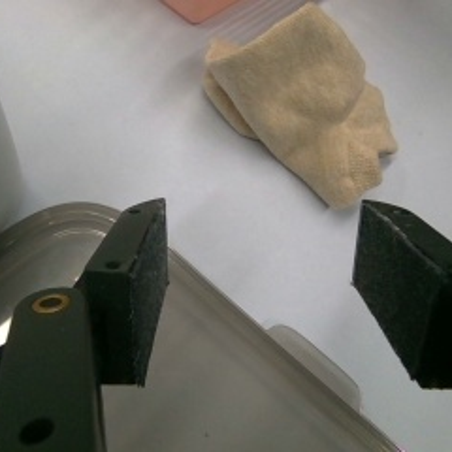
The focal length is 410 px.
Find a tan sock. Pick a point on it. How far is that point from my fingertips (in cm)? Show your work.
Where the fingertips would meet: at (258, 232), depth ~ 11.2 cm
Tan sock: at (307, 104), depth ~ 17.5 cm
Forward = object depth - fingertip depth = 17.5 - 11.2 = 6.3 cm
Right of the fingertips ~ 2.7 cm
Down from the fingertips ~ -5.4 cm
Straight-line distance = sqrt(forward**2 + right**2 + down**2) = sqrt(6.3**2 + 2.7**2 + (-5.4)**2) = 8.7 cm
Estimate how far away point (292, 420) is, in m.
0.143
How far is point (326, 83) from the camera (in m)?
0.173
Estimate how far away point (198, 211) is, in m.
0.175
